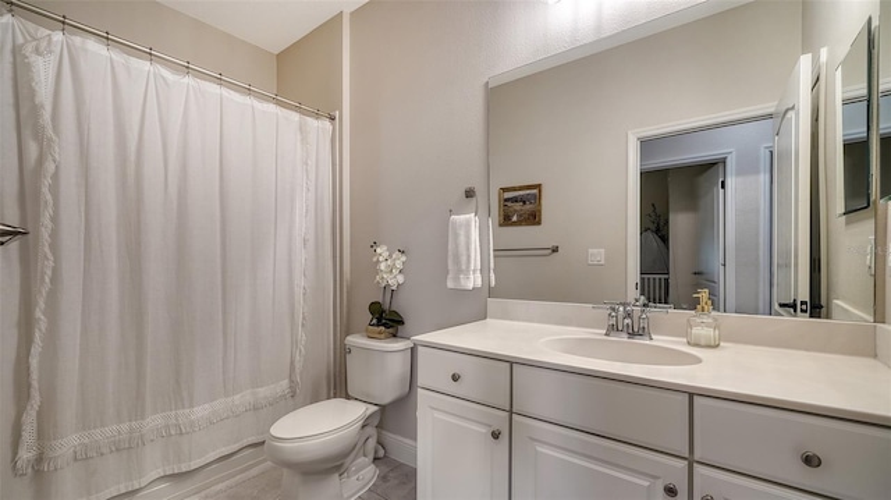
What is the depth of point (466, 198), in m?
1.764
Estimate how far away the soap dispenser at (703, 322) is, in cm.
117.4
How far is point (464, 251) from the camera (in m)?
1.703
